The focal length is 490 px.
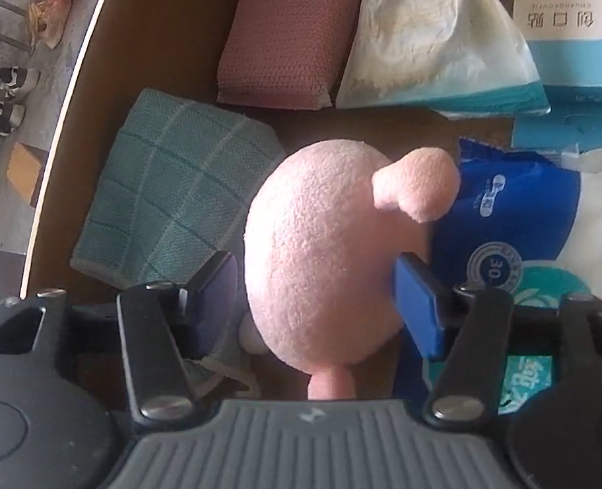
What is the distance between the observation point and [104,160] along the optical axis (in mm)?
253

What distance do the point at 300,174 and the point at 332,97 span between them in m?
0.120

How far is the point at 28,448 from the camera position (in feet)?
0.168

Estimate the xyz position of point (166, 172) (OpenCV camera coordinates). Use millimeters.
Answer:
(-68, -35, 242)

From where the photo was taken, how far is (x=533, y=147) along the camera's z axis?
19.1 centimetres

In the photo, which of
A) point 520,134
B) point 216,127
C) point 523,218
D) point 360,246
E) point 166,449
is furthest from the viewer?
point 216,127

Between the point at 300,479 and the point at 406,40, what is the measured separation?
205 mm

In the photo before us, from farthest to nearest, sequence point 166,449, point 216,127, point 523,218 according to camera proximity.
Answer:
1. point 216,127
2. point 523,218
3. point 166,449

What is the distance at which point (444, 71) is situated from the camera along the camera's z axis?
0.199m

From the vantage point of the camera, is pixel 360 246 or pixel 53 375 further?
pixel 360 246

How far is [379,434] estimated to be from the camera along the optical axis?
57mm

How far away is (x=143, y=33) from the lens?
0.827 feet

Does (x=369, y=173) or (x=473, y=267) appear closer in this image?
(x=369, y=173)

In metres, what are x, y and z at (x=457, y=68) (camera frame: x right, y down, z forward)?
(0.067, -0.074, 0.194)

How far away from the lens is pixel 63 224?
0.799 feet

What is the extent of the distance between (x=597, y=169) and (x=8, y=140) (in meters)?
2.446

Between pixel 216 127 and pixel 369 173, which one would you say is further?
pixel 216 127

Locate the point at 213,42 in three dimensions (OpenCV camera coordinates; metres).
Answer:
(-0.056, -0.125, 0.288)

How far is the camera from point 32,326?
0.254ft

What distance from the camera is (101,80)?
0.241 metres

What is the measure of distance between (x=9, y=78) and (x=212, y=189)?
226.5 centimetres

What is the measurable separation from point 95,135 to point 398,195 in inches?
7.24

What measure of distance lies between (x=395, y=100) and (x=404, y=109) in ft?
0.051
